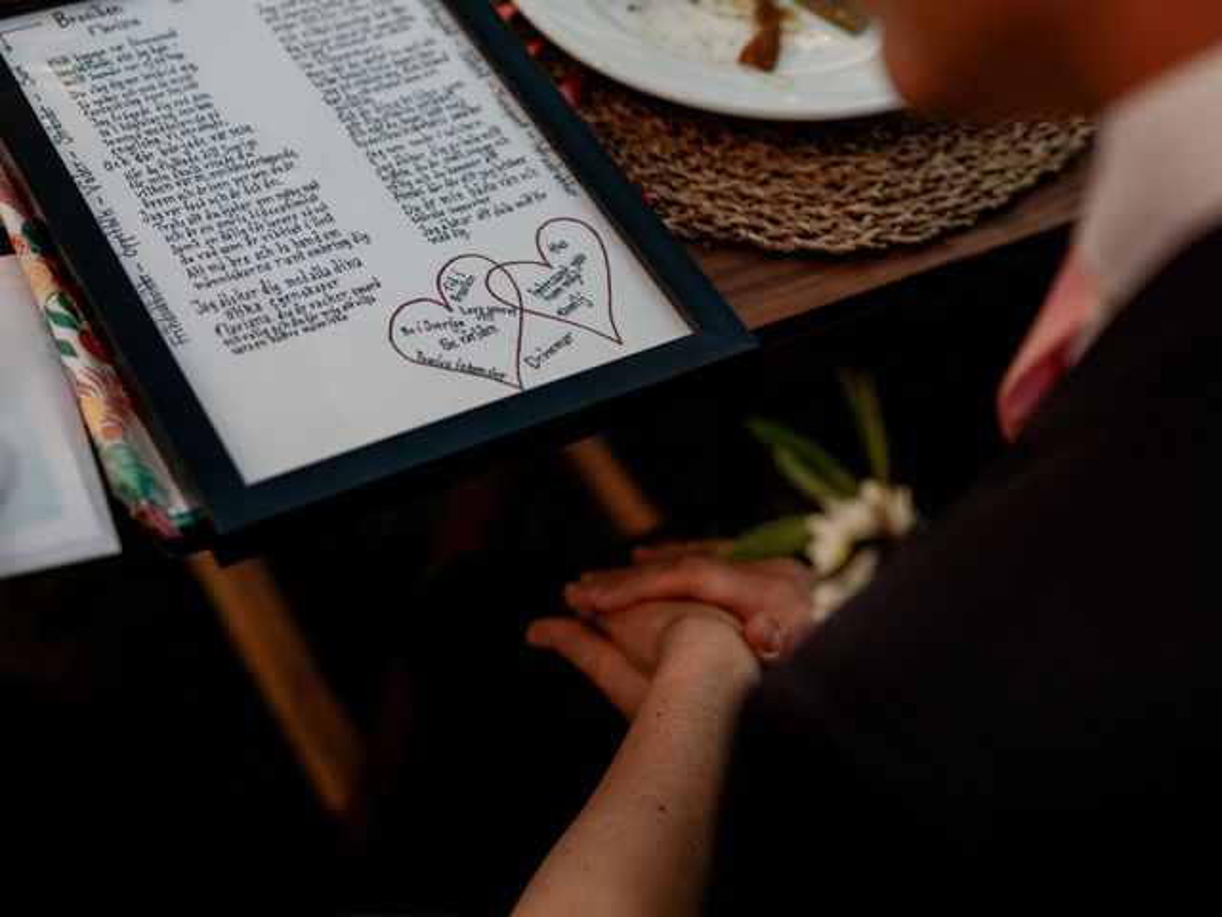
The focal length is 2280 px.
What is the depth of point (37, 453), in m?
1.411
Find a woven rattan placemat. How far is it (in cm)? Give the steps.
Location: (818, 167)
Edges: (594, 132), (1064, 167)
Span in pixels = sqrt((1064 - 594)**2 + (167 - 132)**2) = 471 px
True span ~ 34.0 cm
Distance from the camera = focal length * true span / span in pixels = 2280 * 34.0 / 471 = 164.6 cm
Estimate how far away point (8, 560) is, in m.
1.368
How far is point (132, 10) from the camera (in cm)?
158.3
